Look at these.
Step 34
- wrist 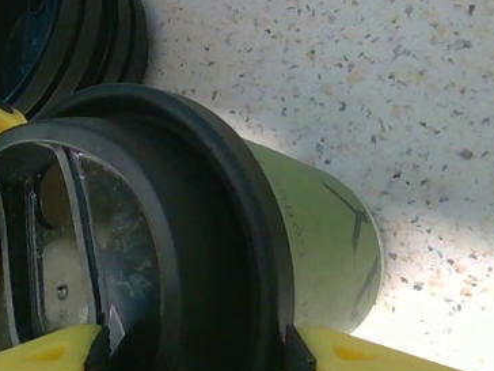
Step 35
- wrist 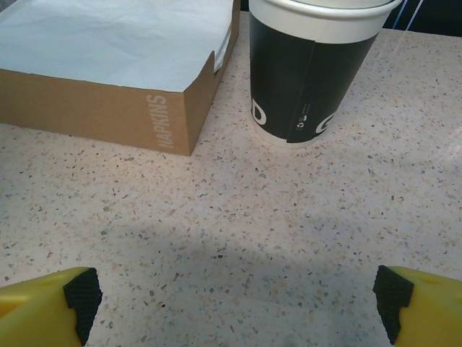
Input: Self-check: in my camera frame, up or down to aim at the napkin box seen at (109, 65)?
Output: up
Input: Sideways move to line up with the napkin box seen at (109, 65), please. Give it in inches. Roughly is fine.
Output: 4 left
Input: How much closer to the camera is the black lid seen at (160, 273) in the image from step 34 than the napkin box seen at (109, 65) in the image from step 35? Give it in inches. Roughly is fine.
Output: 5
